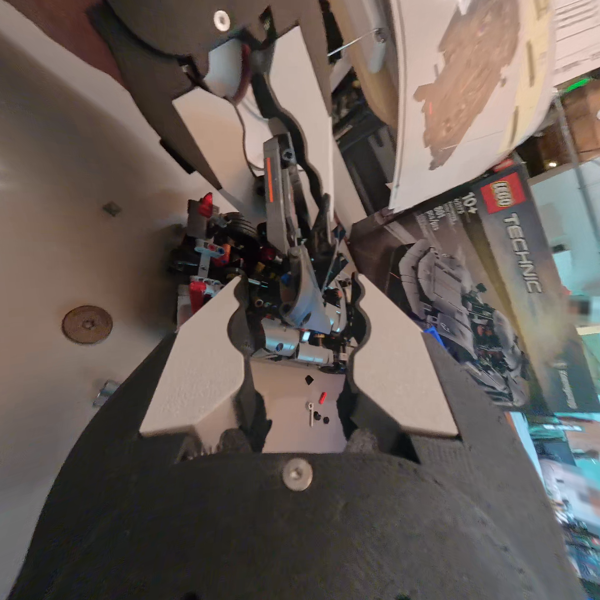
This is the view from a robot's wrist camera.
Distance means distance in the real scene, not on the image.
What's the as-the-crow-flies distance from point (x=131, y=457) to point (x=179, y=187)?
Approx. 23.9 cm.
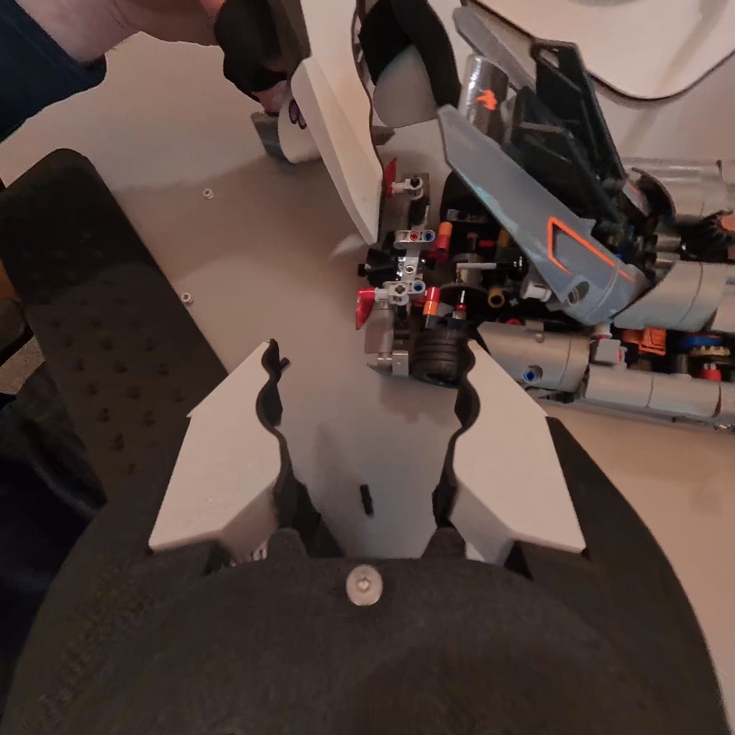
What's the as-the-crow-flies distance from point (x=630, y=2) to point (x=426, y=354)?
Approx. 30.3 cm.
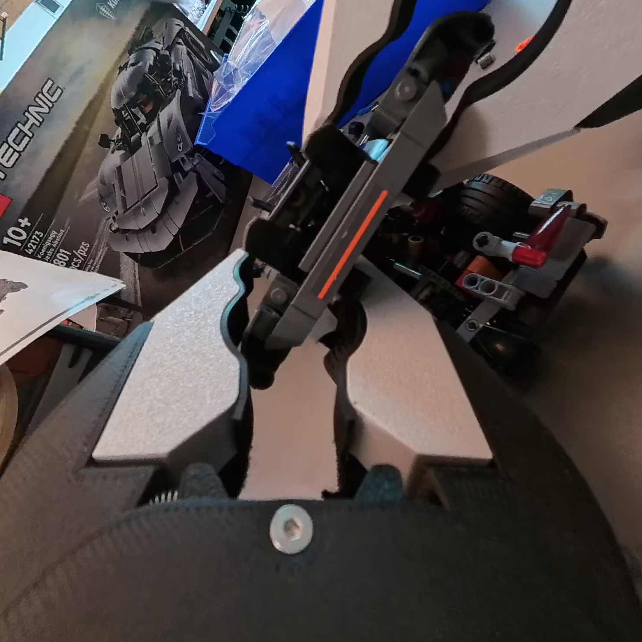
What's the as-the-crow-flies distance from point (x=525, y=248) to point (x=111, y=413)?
Approx. 13.1 cm.
